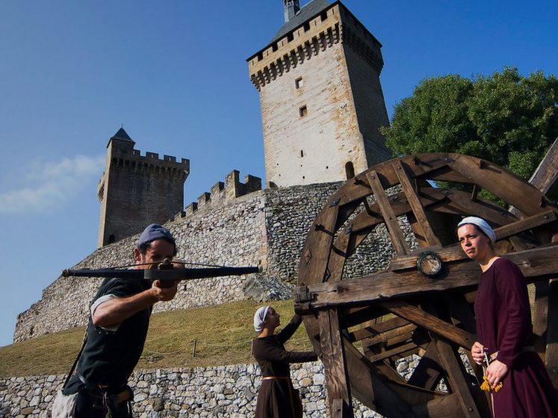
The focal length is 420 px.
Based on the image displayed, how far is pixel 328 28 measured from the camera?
87.3 feet

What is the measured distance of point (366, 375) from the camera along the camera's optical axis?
160 inches

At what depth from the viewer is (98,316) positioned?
2341 millimetres

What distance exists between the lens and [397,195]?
16.5 feet

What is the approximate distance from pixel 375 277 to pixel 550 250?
4.67 ft

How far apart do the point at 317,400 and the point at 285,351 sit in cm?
372

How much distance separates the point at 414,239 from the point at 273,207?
633cm

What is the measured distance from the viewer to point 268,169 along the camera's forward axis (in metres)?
27.8

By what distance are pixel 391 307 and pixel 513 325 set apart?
1.45 m

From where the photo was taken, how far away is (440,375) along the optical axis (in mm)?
4319

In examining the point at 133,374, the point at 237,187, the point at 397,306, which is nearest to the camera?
the point at 397,306

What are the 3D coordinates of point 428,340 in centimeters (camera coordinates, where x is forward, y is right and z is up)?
(460, 163, -143)

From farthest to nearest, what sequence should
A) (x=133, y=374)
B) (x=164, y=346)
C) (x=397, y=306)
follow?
(x=164, y=346), (x=133, y=374), (x=397, y=306)

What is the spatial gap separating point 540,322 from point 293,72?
87.4 feet

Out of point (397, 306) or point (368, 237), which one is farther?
point (368, 237)

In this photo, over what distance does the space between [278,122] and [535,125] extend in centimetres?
1556

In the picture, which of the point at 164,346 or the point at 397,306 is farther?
the point at 164,346

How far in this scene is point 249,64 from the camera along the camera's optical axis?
30.6 meters

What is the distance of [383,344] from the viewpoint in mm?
6147

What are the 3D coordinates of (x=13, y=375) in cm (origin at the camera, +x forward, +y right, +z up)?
(1127, -706, -442)

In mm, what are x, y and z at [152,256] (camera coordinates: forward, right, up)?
(2639, -792, -296)

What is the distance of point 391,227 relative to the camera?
4.37 meters

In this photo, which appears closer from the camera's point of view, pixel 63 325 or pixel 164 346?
pixel 164 346
